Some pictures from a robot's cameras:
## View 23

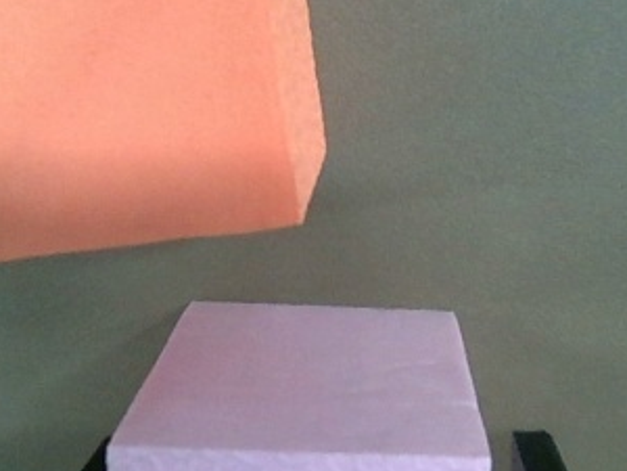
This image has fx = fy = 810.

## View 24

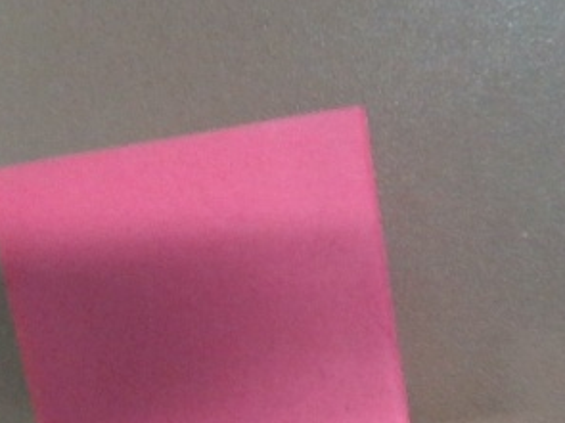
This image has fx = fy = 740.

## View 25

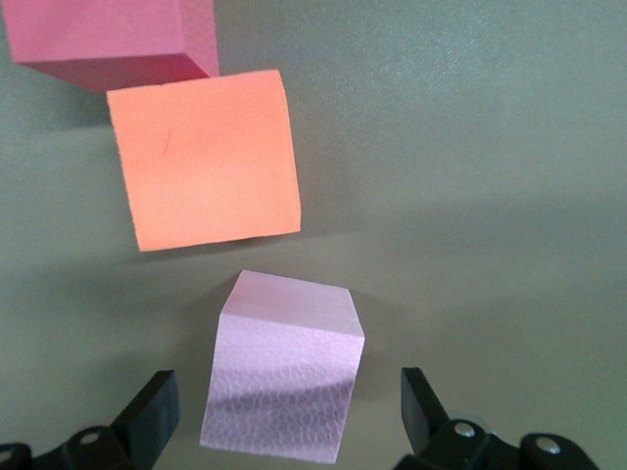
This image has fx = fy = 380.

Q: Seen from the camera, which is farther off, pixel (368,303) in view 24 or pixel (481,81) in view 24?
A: Pixel (481,81) in view 24.
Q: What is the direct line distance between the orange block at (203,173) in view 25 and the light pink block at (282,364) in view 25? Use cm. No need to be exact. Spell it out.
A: Eight centimetres.
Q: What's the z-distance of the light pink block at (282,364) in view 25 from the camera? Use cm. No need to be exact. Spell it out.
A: Fifteen centimetres.
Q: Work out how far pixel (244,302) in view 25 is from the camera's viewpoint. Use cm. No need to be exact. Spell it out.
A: Sixteen centimetres.
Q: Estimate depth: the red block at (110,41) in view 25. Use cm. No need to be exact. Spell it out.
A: Thirteen centimetres.
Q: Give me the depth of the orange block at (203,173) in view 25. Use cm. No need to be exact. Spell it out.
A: Fourteen centimetres.
